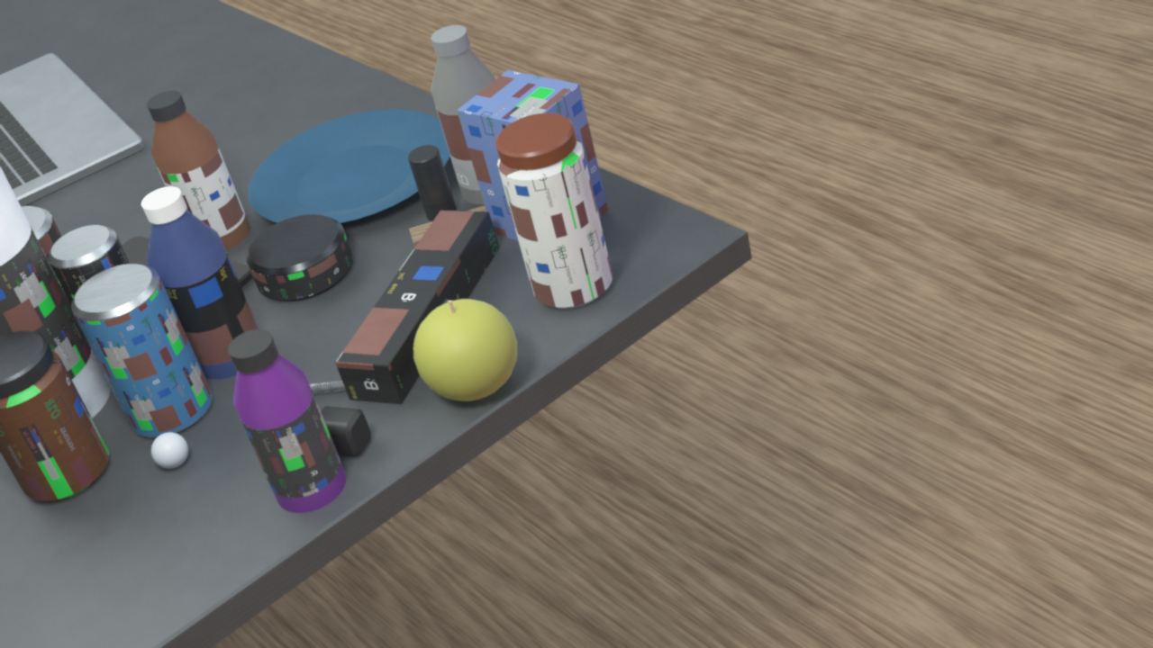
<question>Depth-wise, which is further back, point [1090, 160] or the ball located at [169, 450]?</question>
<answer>Point [1090, 160]</answer>
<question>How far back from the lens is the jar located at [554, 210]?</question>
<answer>Roughly 114 centimetres</answer>
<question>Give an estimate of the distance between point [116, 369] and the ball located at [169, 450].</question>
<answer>Roughly 7 centimetres</answer>
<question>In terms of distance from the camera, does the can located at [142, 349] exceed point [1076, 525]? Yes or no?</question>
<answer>No</answer>
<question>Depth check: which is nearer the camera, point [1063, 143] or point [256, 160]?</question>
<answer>Point [256, 160]</answer>
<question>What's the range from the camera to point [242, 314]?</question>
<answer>Roughly 121 centimetres</answer>
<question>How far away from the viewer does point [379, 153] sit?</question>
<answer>Roughly 145 centimetres</answer>
